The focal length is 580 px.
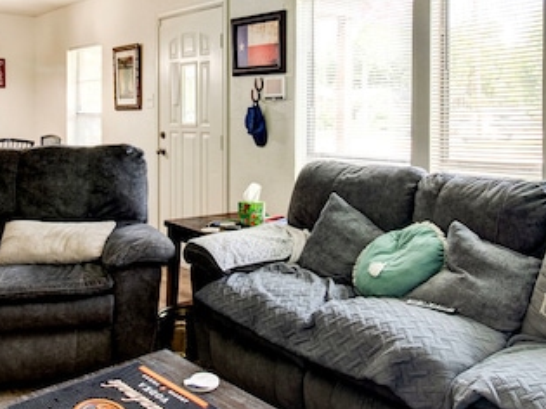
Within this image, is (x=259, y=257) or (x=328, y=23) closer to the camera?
(x=259, y=257)

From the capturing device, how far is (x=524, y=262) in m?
2.09

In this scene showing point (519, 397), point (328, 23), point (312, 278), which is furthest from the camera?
point (328, 23)

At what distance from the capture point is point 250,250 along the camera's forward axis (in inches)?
104

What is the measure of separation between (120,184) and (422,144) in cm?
163

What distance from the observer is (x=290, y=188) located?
12.3 ft

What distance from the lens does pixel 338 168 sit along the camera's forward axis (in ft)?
9.52

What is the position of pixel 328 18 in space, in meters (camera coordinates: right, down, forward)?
(0.34, -1.15, 3.44)

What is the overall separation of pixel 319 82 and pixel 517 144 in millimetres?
1326

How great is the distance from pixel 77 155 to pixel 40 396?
1.81 m

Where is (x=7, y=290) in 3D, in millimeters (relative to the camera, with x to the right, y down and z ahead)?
(-1109, 349, 2458)

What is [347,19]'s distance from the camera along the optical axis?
3.33m

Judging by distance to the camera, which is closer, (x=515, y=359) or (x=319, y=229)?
(x=515, y=359)

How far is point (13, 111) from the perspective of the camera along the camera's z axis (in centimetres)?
669

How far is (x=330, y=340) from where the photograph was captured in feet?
6.59

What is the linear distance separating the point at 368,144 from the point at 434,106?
1.63ft

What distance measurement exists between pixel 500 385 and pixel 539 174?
132cm

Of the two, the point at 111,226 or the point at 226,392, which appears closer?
the point at 226,392

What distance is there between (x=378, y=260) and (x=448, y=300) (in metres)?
0.33

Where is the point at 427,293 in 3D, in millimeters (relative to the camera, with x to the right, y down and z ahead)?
(565, 318, 2182)

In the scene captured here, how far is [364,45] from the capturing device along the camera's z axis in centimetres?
326

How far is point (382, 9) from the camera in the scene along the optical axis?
313 centimetres

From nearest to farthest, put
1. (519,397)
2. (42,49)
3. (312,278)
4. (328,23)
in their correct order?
(519,397) → (312,278) → (328,23) → (42,49)
